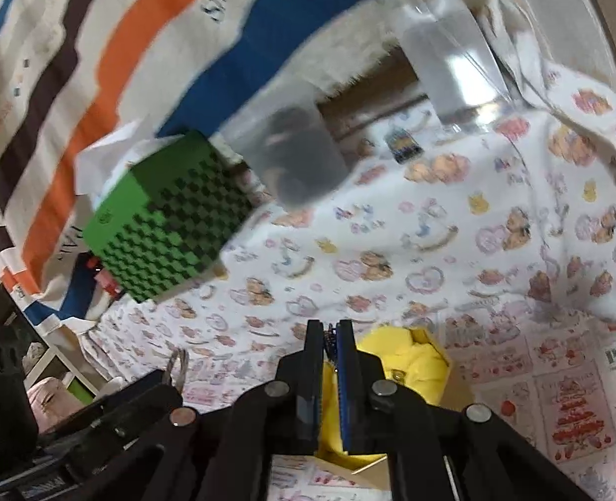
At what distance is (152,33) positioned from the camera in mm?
253

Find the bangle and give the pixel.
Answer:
(178, 365)

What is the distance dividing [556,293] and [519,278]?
39 millimetres

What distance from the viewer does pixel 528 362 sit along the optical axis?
0.569ft

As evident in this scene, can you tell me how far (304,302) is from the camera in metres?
0.32

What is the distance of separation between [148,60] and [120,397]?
1.148 ft

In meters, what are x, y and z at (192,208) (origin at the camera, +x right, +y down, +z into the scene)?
(-0.124, -0.044, 0.307)

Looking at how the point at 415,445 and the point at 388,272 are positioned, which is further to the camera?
the point at 388,272

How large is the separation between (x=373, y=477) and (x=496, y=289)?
0.19 m

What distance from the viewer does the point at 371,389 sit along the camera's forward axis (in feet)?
0.27

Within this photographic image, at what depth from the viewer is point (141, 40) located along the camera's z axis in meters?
0.26

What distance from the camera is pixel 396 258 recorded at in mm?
255

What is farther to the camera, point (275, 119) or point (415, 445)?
point (275, 119)

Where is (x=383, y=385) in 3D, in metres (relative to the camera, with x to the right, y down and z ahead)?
(0.021, 0.039, 0.080)

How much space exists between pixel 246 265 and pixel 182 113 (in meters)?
0.20

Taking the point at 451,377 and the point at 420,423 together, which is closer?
the point at 420,423

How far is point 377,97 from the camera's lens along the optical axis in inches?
11.52

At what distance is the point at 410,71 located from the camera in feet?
0.89
